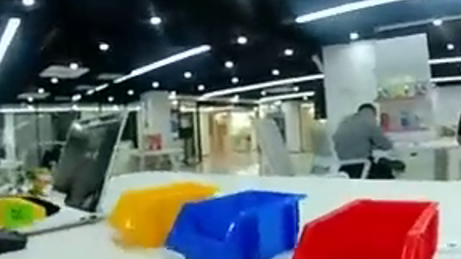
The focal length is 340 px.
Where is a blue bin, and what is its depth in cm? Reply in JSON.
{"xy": [252, 216], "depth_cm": 39.5}
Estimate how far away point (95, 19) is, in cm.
390.8
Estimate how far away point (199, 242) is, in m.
0.402
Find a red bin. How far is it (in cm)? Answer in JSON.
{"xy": [365, 256], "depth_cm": 38.3}
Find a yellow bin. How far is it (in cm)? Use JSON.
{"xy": [144, 213], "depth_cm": 50.2}
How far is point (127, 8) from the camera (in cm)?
375.6
